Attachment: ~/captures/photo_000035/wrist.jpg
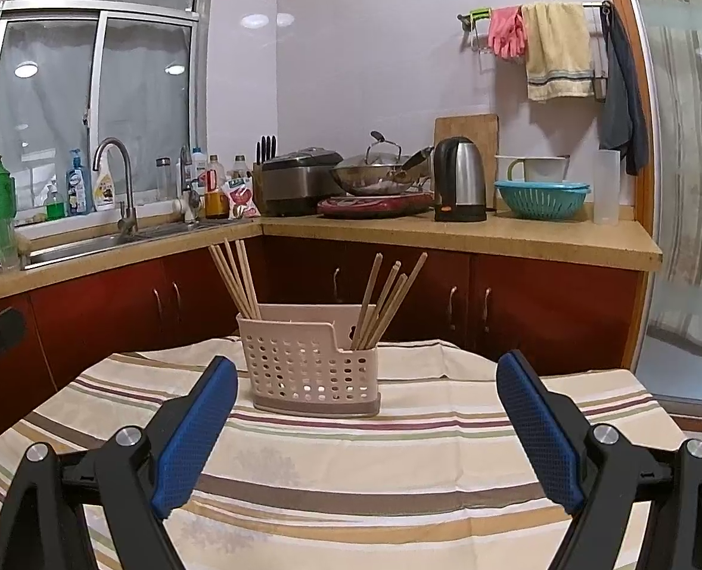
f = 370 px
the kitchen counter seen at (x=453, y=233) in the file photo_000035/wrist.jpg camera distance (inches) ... 31
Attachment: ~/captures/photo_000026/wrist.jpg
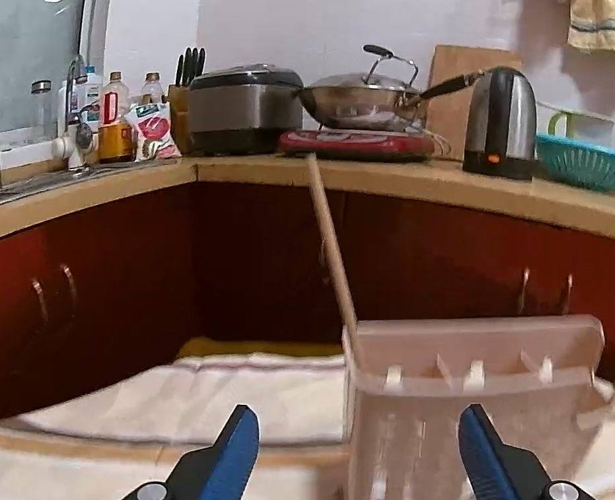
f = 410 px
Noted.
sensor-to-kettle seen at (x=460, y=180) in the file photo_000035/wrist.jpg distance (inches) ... 35
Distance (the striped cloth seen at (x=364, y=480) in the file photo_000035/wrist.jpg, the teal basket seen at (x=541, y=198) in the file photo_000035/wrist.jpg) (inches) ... 33
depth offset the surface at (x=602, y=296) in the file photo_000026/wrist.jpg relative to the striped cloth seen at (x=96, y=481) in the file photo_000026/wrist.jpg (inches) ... 10
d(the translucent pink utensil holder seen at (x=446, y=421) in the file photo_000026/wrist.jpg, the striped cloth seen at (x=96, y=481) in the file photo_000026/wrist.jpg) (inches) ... 11
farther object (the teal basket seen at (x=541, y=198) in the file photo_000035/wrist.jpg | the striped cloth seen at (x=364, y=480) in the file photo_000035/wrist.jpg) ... teal basket
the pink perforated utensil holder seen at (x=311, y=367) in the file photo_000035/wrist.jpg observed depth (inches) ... 18
